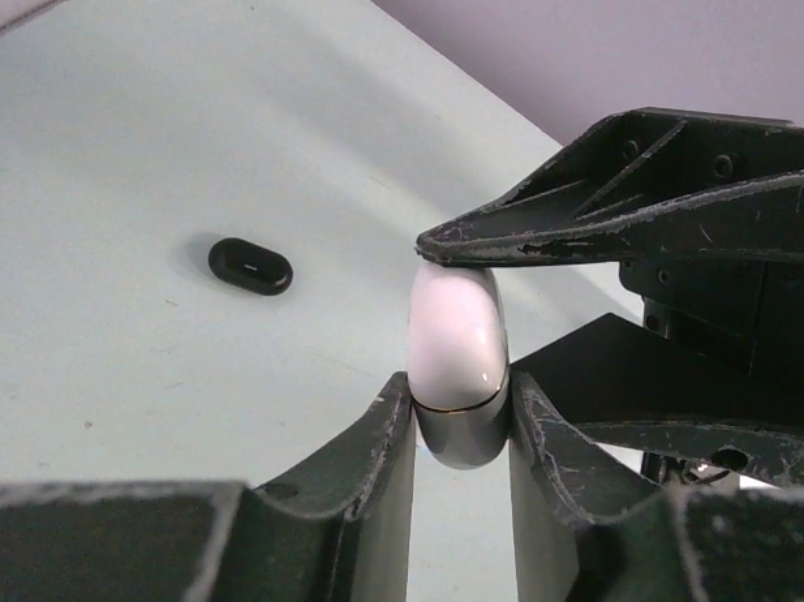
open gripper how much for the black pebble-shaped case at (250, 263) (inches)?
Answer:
1.5 inches.
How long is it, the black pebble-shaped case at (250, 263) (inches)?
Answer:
2.7 inches.
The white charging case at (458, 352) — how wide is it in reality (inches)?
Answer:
0.9 inches.
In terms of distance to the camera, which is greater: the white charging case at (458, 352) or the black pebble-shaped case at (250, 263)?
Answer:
The black pebble-shaped case.
